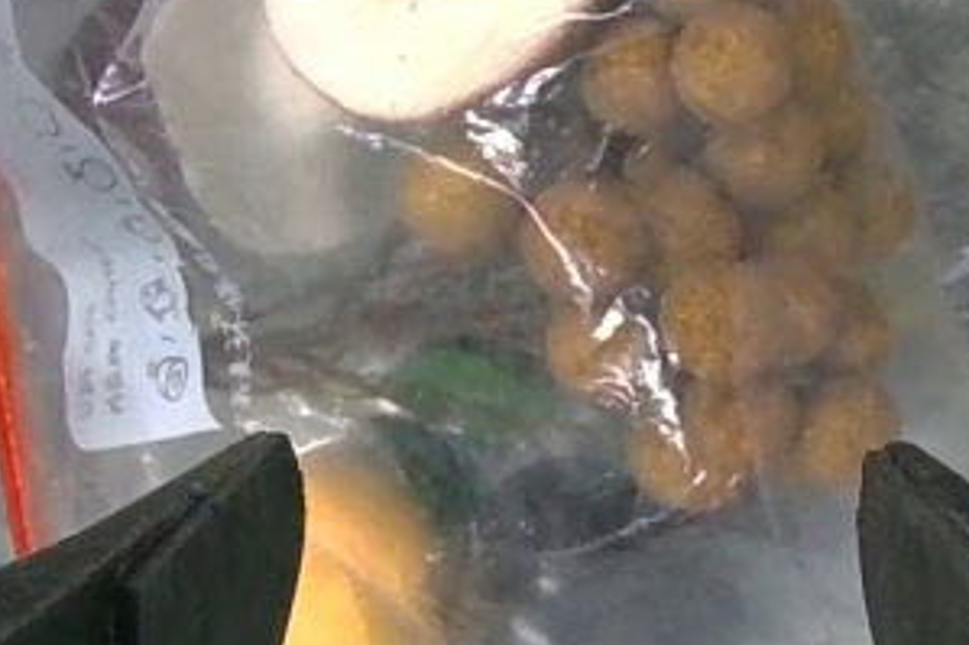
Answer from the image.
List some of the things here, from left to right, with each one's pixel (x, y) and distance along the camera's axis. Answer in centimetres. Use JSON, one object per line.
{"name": "brown round fruit", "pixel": [452, 199], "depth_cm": 24.3}
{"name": "brown round fruit", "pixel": [584, 241], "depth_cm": 22.7}
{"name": "brown round fruit", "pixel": [607, 358], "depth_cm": 23.6}
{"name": "brown round fruit", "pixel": [627, 85], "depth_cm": 22.6}
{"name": "brown round fruit", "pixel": [662, 461], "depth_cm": 24.3}
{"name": "brown round fruit", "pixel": [724, 322], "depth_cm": 22.6}
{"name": "brown round fruit", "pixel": [730, 66], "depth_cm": 22.3}
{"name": "brown round fruit", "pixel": [769, 163], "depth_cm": 22.8}
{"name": "brown round fruit", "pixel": [847, 419], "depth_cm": 24.2}

